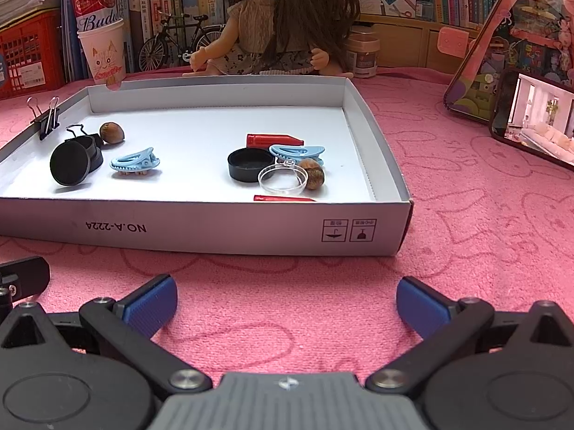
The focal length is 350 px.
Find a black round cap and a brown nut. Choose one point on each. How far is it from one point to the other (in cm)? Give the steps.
Black round cap: pixel (246, 163), depth ≈ 23.6 cm
Brown nut: pixel (316, 175), depth ≈ 22.1 cm
Difference in the image plane ≈ 4.8 cm
Depth difference = 23.6 - 22.1 = 1.5 cm
Distance = √(difference in the image plane² + depth difference²) = √(4.8² + 1.5²) = 5.0 cm
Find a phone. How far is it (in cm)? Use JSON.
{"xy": [540, 117], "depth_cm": 27.9}
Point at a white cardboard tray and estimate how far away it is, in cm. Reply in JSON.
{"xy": [186, 205], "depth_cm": 15.8}
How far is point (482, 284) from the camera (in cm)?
15.9
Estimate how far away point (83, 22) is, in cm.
40.1
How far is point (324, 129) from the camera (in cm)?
30.7
